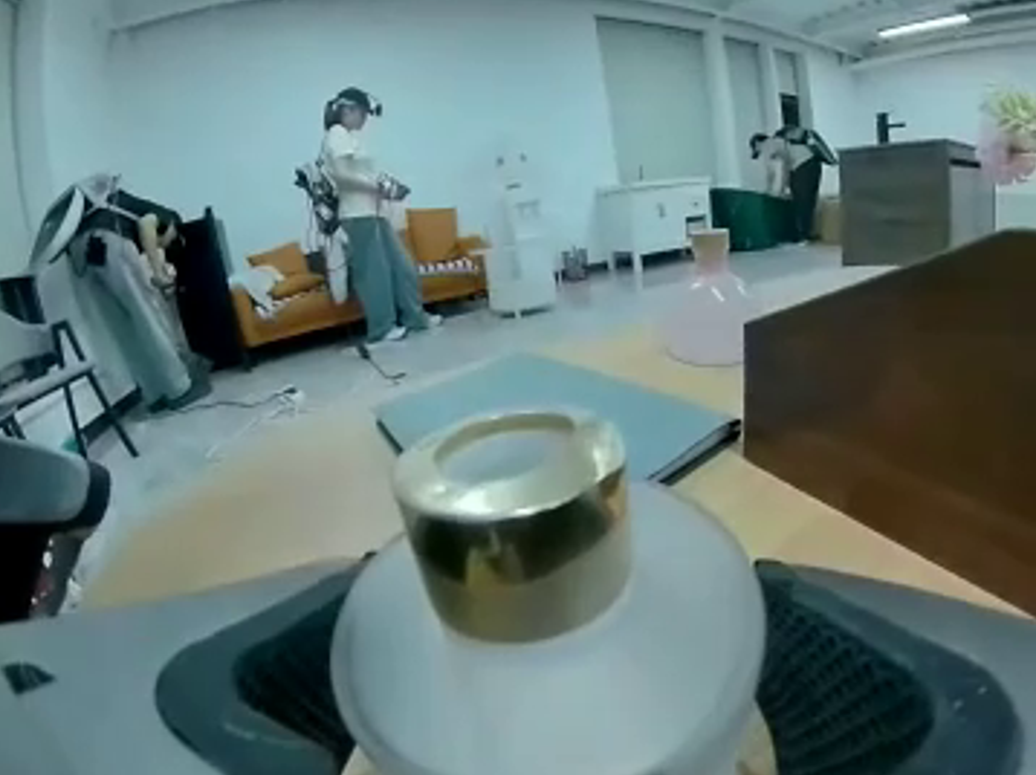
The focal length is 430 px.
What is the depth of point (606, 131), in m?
4.074
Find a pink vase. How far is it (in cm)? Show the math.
Pixel: (701, 328)
Edge pixels: (682, 290), (752, 308)
Size in the image = √((752 − 682)² + (308 − 290)²) = 72 px
Physical size ≈ 5.5 cm
Depth = focal length × physical size / size in the image = 430 × 5.5 / 72 = 32.8 cm
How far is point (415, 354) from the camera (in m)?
2.277
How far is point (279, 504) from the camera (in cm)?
23.0
